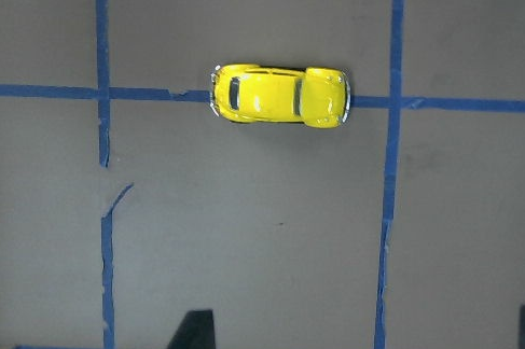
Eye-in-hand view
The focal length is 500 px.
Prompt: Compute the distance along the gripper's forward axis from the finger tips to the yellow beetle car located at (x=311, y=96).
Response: approx. 24 centimetres

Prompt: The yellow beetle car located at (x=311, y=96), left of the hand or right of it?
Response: left

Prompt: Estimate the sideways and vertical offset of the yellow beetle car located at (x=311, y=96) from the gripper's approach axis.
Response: left 3 centimetres and up 7 centimetres

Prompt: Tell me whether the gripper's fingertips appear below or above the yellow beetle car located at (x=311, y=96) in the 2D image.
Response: below

